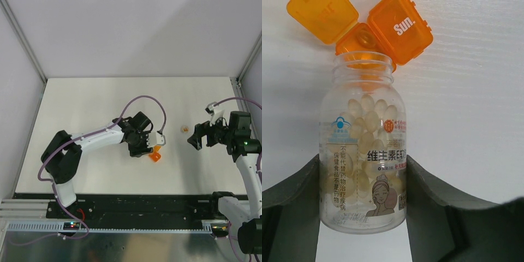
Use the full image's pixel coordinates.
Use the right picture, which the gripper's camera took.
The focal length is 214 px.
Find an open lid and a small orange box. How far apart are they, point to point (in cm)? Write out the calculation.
Open lid: pixel (321, 19), depth: about 11.9 cm
Small orange box: pixel (401, 30), depth: about 13.4 cm
Difference across the image: about 4.7 cm
Depth difference = 13.4 - 11.9 = 1.5 cm
Total distance = sqrt(difference across the image^2 + depth difference^2) = sqrt(4.7^2 + 1.5^2) = 4.9 cm
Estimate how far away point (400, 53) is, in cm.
14.0
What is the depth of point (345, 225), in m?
0.105
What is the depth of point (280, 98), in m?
0.183
